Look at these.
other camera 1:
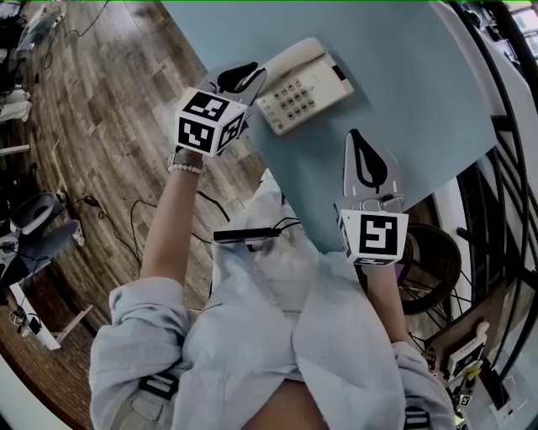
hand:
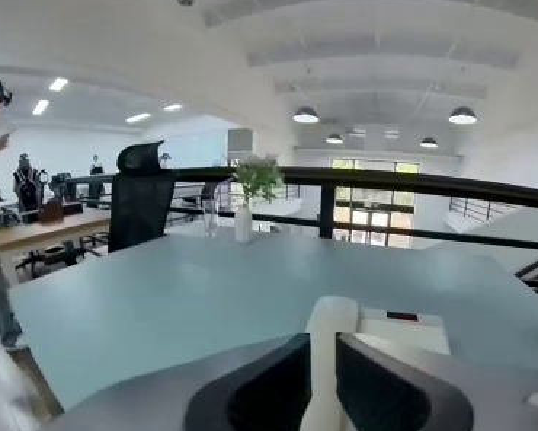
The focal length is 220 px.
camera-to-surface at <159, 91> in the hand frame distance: 2.95 m
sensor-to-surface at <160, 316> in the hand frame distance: 0.36 m
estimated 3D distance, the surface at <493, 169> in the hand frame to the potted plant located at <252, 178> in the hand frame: 5.92 m
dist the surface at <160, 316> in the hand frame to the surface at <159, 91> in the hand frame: 3.56 m
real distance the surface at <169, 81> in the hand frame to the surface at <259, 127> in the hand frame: 2.48 m
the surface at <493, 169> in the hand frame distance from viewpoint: 3.40 m
